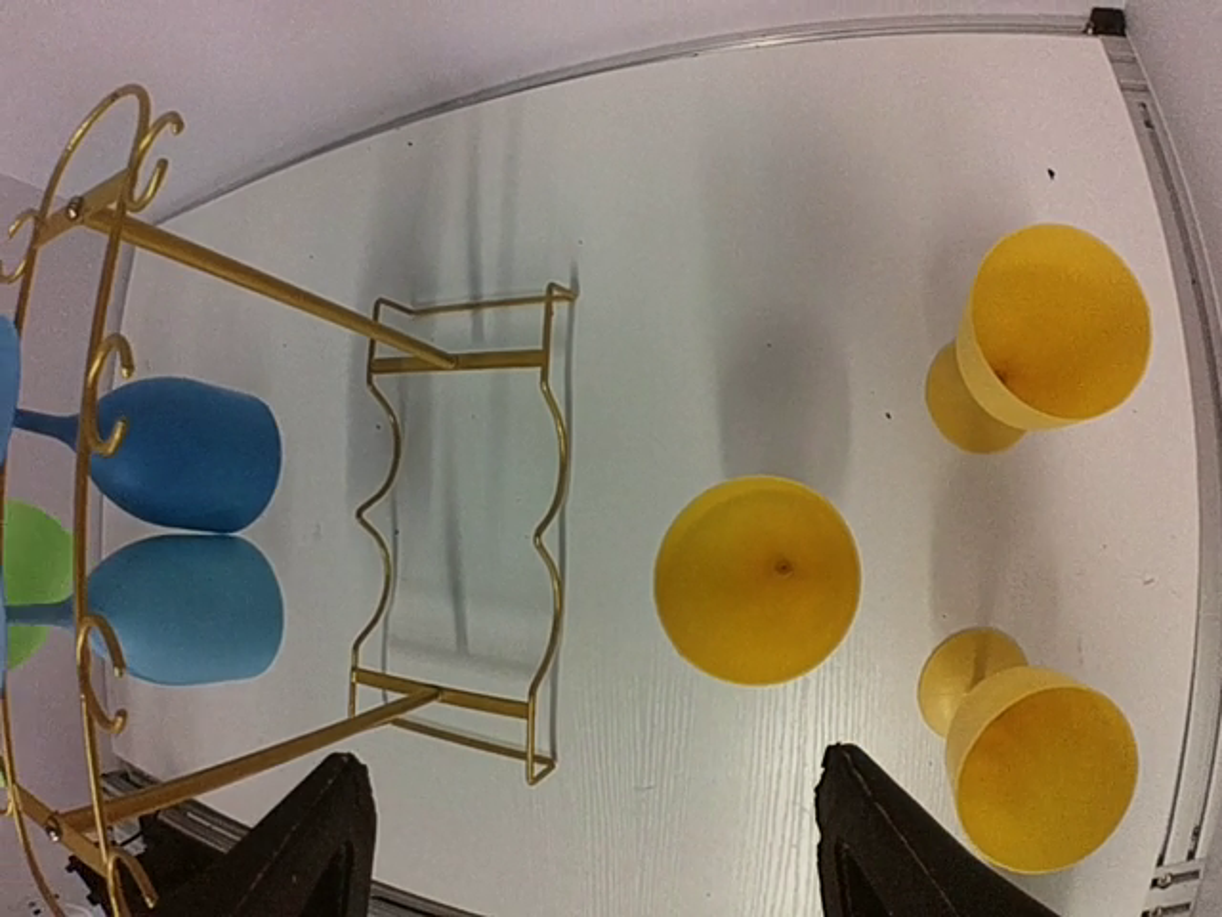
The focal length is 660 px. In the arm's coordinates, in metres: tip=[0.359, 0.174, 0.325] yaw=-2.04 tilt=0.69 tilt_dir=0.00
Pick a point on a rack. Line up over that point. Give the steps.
Rack: at (107, 209)
Going straight down, the gripper lands at: (752, 633)
Error right in the picture ≈ -0.191 m
Error up in the picture ≈ 0.159 m
Picture right, in the arm's axes = (cos(yaw), sin(yaw)) = (cos(-2.04), sin(-2.04)) = (-0.452, -0.892)
Picture up, in the arm's axes = (-sin(yaw), cos(yaw)) = (0.892, -0.452)
Move = error right × picture right + error up × picture up = -0.191 × (-0.452, -0.892) + 0.159 × (0.892, -0.452) = (0.228, 0.099) m
Goal = tip + move = (0.359, 0.174) + (0.228, 0.099) = (0.587, 0.273) m
Length of the move = √(0.228² + 0.099²) = 0.249 m
Already lined up (within 0.02 m)? 0.249 ≥ 0.02, so no
